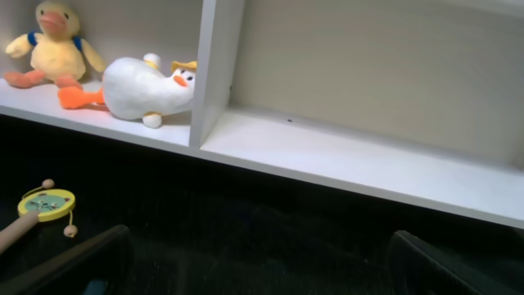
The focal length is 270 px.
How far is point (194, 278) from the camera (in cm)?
25.9
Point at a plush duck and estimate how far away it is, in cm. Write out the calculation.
Position in the image: (144, 95)
Edges: (121, 118), (132, 58)
Span in pixels = sqrt((132 - 121)^2 + (118 - 58)^2) = 61 px
Real span ≈ 7.6 cm
Depth = focal length * real span / span in pixels = 270 * 7.6 / 61 = 33.6 cm
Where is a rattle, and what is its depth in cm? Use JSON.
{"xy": [46, 204], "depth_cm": 28.5}
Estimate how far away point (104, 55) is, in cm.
43.5
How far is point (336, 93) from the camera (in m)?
0.458
